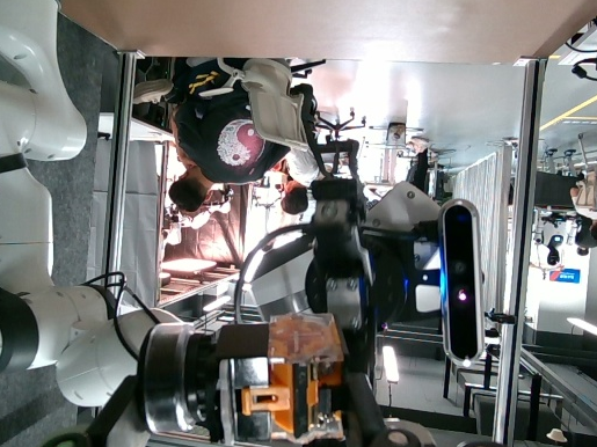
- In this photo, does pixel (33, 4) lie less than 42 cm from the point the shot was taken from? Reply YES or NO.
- NO
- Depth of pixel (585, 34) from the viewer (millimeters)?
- About 1078 mm
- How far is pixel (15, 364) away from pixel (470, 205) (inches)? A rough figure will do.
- About 21 in
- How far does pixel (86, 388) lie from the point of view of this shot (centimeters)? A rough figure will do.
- About 53 cm
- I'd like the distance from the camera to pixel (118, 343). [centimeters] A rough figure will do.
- About 53 cm
